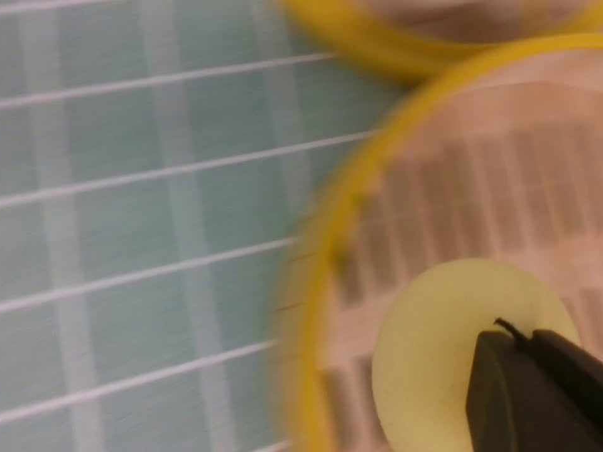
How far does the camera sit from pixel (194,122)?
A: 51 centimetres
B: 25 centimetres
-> B
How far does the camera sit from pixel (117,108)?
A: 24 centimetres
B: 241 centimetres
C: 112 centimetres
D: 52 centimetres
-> A
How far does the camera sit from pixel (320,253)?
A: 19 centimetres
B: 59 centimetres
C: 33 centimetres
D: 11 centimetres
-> A
